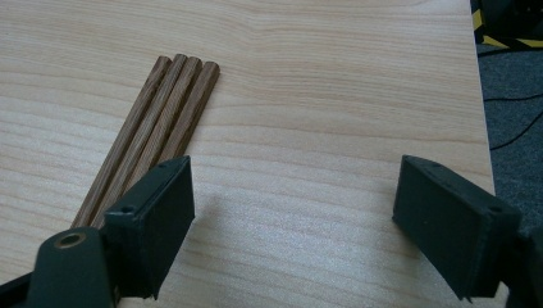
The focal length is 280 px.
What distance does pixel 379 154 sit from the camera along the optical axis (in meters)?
0.114

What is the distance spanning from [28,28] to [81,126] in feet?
0.302

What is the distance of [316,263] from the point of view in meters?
0.097

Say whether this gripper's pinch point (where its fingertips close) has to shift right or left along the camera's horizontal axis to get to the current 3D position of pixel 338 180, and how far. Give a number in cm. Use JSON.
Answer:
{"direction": "right", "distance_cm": 1.8}

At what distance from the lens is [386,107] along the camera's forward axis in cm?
12.5

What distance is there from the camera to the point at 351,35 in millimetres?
148

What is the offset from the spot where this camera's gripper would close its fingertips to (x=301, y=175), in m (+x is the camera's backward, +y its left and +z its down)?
(0.000, -0.004, 0.002)

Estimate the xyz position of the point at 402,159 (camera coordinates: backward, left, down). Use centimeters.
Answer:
(-8.4, -4.0, 0.2)

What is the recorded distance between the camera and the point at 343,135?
120 millimetres

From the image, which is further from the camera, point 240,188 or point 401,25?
point 401,25

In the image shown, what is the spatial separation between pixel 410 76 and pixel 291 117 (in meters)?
0.061

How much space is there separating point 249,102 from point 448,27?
0.373 ft

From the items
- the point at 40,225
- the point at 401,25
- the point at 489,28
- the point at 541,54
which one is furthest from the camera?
the point at 489,28

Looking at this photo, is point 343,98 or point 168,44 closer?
point 343,98

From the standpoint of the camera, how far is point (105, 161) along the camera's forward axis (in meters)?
0.115

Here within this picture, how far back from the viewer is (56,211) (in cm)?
11.2

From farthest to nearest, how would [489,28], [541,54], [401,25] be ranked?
[489,28] → [541,54] → [401,25]

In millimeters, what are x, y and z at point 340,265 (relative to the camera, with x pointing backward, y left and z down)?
(-96, -24, 39)

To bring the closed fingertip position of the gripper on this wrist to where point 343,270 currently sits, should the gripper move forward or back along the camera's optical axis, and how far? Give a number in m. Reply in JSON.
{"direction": "back", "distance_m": 0.017}

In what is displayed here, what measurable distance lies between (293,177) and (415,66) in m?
0.084

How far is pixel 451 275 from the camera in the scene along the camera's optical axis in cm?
6.7

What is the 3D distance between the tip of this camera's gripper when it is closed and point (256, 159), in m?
0.016

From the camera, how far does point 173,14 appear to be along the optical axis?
6.52 inches

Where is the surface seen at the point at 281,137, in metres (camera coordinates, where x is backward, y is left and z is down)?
(-0.121, -0.005, -0.007)

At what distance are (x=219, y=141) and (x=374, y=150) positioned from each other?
0.066 m

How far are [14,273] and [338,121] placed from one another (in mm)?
139
